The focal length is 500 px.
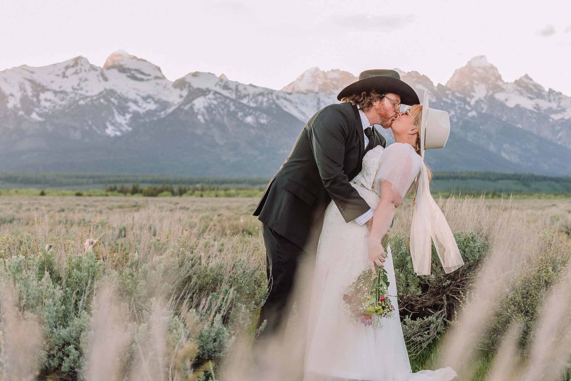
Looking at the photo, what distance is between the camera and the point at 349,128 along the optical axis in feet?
11.5

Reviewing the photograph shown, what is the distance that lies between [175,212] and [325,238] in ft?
14.3

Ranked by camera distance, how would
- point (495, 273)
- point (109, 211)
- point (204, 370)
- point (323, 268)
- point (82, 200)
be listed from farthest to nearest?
point (82, 200), point (109, 211), point (495, 273), point (323, 268), point (204, 370)

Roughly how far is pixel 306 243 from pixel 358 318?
0.67m

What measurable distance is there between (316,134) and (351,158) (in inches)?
13.7

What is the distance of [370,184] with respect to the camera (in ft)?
11.8

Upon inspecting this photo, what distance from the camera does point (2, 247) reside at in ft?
15.8

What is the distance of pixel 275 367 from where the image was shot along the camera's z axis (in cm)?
369

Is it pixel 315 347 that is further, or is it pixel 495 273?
pixel 495 273

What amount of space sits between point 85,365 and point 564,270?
3.95 meters

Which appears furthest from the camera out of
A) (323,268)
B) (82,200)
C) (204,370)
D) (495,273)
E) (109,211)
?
(82,200)

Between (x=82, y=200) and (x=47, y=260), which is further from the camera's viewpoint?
(x=82, y=200)

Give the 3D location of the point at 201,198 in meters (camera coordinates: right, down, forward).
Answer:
(-9.94, 1.00, 59.70)

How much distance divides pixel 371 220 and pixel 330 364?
109cm

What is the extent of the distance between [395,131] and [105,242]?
11.6 ft

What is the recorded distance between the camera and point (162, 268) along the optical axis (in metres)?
3.73

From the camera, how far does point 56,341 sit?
3.03 metres

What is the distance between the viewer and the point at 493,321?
4.24 meters

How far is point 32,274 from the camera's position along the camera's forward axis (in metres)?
3.39

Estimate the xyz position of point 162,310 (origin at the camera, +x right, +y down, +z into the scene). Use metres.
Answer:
(-0.80, 0.78, 3.27)

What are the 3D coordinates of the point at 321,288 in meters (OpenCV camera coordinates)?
(0.27, 0.73, 3.72)

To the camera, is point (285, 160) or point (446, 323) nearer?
point (285, 160)

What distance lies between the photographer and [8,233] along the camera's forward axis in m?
5.76
